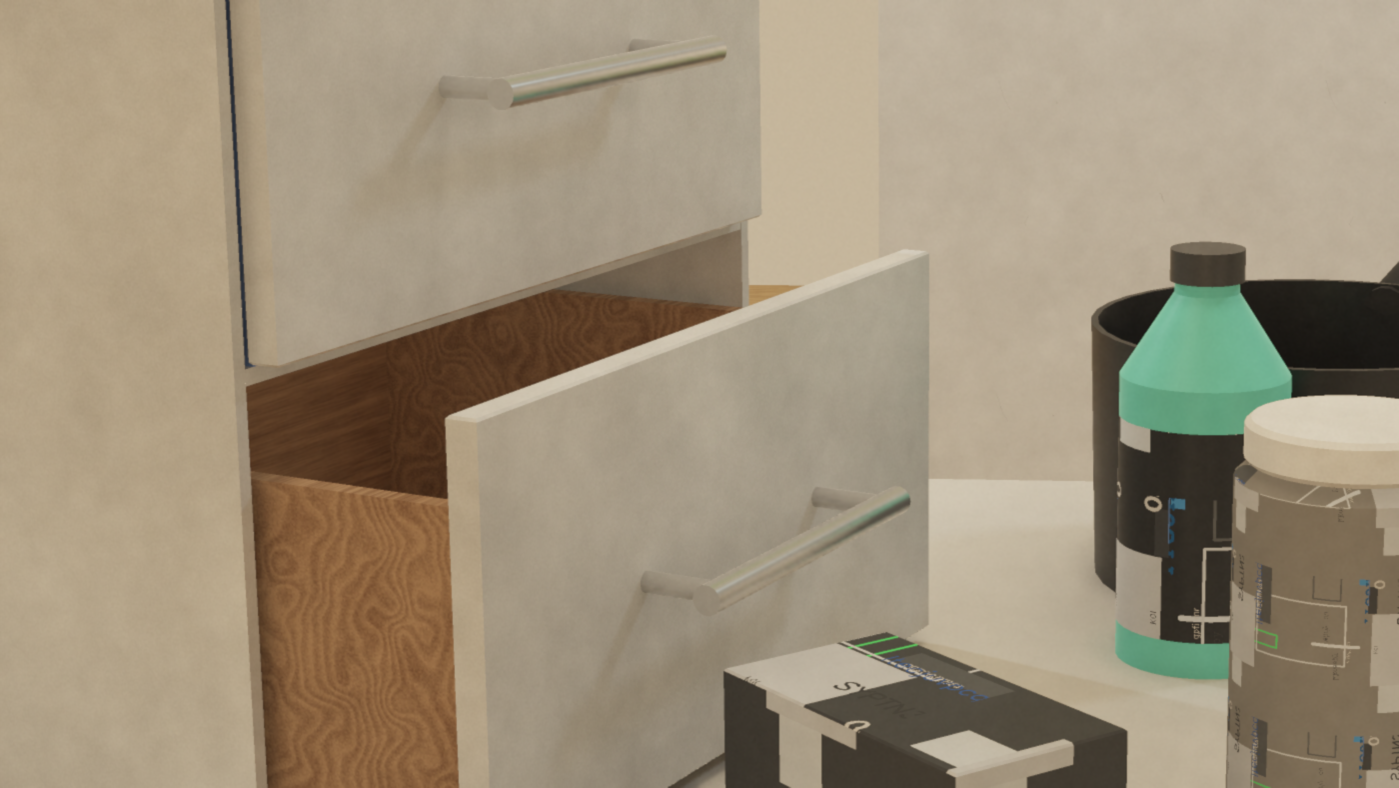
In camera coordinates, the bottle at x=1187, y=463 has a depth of 114.5 centimetres.
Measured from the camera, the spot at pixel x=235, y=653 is 96.5 centimetres away.
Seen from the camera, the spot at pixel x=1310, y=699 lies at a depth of 93.7 centimetres.
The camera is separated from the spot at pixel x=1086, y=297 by 253.7 centimetres.
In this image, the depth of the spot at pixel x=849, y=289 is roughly 112.0 centimetres.
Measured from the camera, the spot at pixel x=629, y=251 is 112.5 centimetres away.
